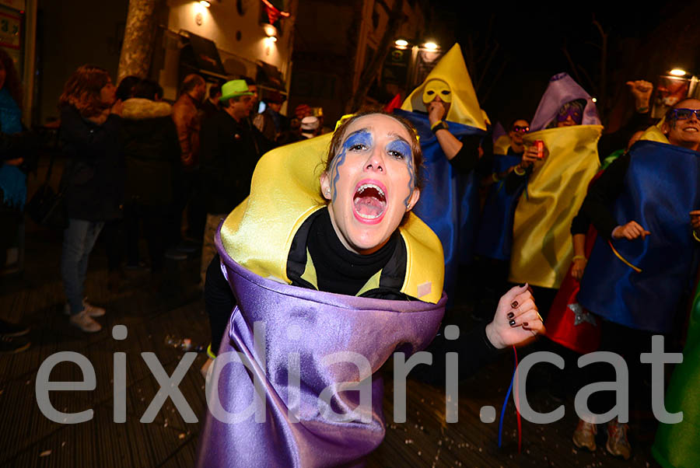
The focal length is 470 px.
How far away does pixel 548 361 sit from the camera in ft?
12.0

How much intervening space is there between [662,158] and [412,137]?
167 cm

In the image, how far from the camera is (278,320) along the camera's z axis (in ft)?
4.22

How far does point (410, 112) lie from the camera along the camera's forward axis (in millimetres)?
3312

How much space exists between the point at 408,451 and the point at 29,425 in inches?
77.8

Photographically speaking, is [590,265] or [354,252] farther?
[590,265]

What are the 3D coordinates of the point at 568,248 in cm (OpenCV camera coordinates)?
(169, 11, 361)

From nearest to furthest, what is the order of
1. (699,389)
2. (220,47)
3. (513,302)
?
(513,302) → (699,389) → (220,47)

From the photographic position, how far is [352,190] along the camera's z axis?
147 cm

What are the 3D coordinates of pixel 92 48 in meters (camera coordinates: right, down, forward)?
(-5.62, -4.05, 10.17)

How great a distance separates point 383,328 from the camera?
1.31 metres

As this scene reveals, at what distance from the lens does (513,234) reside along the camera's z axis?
158 inches

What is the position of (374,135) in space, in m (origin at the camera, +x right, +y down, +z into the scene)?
(0.08, -0.33, 1.55)

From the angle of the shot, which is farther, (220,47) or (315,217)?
(220,47)

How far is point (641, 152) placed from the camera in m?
2.55

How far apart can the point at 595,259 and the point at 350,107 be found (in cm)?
917

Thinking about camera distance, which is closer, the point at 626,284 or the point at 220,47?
the point at 626,284

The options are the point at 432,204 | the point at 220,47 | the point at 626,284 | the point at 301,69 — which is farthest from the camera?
the point at 301,69

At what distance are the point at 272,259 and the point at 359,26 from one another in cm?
2070

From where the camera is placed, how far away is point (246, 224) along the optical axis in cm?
142

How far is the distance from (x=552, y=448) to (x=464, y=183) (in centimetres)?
177

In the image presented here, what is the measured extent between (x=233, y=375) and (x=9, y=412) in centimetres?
185

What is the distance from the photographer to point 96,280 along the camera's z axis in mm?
4512
